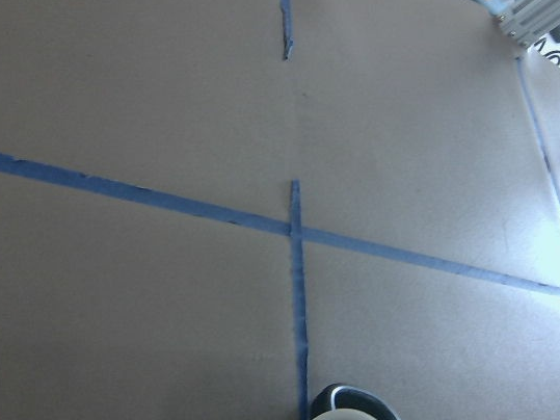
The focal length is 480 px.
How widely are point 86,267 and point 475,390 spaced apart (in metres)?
0.287

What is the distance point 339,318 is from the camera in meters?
0.309

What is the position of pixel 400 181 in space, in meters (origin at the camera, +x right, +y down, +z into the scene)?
(0.101, -0.024, 0.406)

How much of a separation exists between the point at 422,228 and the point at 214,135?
0.627ft

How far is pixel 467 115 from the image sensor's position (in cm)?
52.3

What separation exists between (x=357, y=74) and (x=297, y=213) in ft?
0.573

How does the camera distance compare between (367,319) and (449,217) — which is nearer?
(367,319)

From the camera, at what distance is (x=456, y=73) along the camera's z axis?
0.549 metres

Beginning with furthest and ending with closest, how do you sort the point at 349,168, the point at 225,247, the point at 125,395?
the point at 349,168 > the point at 225,247 > the point at 125,395

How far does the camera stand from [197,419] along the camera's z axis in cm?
23.3

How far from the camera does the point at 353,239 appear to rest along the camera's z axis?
345 millimetres

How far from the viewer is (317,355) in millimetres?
288

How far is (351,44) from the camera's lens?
44.8 cm

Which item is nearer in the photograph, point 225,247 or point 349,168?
point 225,247

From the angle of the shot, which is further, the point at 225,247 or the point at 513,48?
the point at 513,48

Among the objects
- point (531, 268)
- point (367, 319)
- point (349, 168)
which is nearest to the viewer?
point (367, 319)

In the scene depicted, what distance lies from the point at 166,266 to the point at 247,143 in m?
0.108

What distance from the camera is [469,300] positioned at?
0.393 metres

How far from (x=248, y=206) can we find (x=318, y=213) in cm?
5.6

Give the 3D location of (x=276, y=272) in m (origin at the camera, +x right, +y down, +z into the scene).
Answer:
(-0.002, 0.038, 0.295)

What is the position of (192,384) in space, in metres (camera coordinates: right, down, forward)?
(-0.043, 0.086, 0.239)

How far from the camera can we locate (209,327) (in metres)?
0.256

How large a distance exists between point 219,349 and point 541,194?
0.455m
